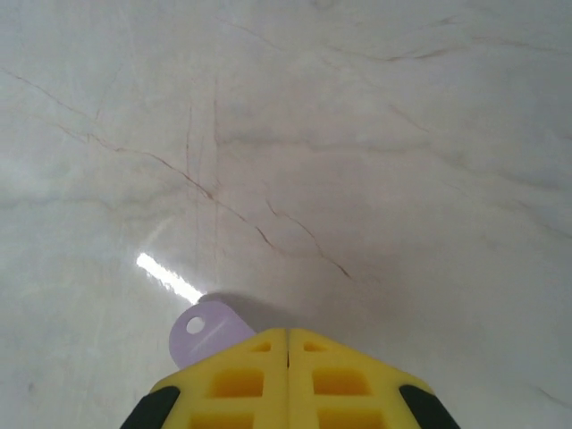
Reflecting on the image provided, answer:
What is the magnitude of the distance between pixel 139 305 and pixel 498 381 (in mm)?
118

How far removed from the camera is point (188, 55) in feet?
0.367

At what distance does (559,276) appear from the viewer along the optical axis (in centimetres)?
10.4

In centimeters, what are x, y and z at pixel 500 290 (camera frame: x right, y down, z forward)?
(6.7, 2.3, 10.6)

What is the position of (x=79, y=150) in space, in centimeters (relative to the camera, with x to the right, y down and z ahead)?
(-6.9, -2.2, 11.8)

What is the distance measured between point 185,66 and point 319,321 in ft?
0.304

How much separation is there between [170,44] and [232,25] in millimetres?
21

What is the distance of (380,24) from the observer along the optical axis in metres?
0.105

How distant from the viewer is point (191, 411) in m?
0.057

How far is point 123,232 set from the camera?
4.65 inches

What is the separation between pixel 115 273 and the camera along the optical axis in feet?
0.392

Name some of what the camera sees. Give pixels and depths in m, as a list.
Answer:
- key (204, 330): 0.112 m

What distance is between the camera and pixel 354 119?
0.108 meters

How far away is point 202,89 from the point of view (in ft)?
0.368

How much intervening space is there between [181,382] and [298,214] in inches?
2.40
